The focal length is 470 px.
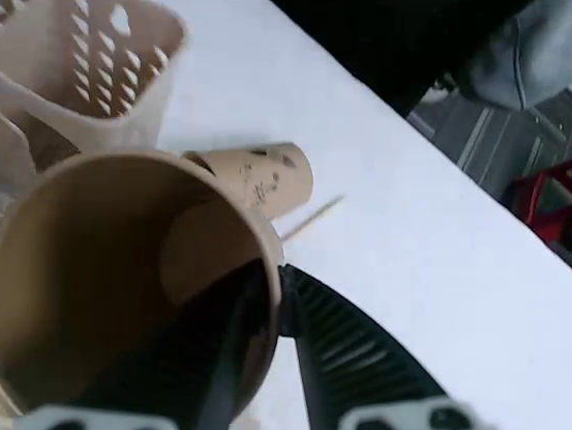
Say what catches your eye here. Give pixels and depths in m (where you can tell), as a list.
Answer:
- paper cup (118, 279)
- single chopstick (311, 219): 0.396 m
- tan perforated basket (55, 61): 0.286 m

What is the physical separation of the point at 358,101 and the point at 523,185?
4.009 feet

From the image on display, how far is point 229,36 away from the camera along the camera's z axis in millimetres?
433

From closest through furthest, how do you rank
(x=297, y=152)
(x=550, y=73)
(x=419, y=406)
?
1. (x=419, y=406)
2. (x=297, y=152)
3. (x=550, y=73)

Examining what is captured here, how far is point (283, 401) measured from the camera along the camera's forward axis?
0.34 metres

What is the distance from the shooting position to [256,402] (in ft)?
1.08

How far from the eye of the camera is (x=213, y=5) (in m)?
0.44

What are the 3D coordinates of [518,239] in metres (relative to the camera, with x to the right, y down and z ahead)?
(0.240, 0.026, 0.474)

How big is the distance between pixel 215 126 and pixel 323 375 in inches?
12.87

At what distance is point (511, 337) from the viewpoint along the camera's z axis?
1.401ft

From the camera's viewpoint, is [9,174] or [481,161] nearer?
[9,174]

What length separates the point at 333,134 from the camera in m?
0.44

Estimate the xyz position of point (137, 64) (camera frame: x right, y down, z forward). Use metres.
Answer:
(-0.084, -0.085, 0.268)

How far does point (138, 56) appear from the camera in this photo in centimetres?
26.3

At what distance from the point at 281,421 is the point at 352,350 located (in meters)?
0.26

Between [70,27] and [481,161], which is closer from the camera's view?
[70,27]

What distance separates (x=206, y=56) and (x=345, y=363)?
1.226 ft

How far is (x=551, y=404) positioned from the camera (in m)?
0.42
